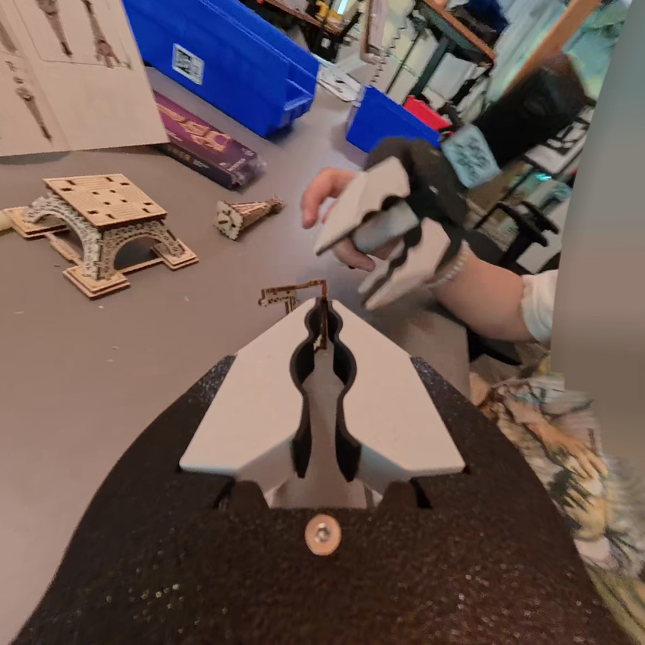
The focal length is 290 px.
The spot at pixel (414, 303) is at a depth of 0.380 metres.
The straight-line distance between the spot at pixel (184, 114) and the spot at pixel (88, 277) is 0.282 metres.
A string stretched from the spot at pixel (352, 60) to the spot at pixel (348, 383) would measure 1.310 metres.
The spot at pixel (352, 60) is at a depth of 1.039 metres.
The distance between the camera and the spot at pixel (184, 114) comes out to 0.365 metres.
